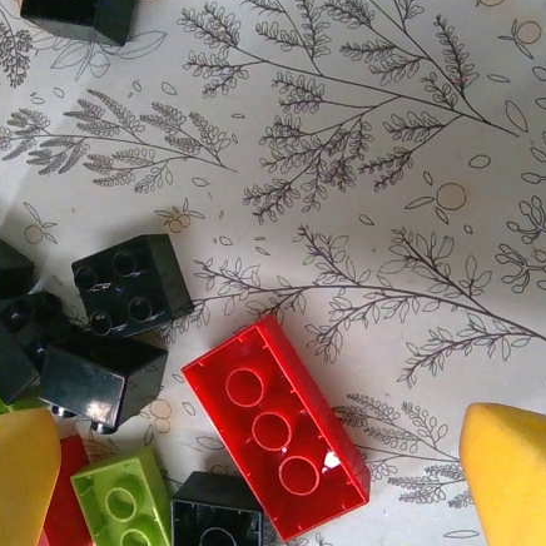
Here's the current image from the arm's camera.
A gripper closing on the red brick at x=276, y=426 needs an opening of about 1.4 inches.
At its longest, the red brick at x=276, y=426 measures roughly 2.5 inches.
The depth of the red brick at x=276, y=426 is 6.2 inches.
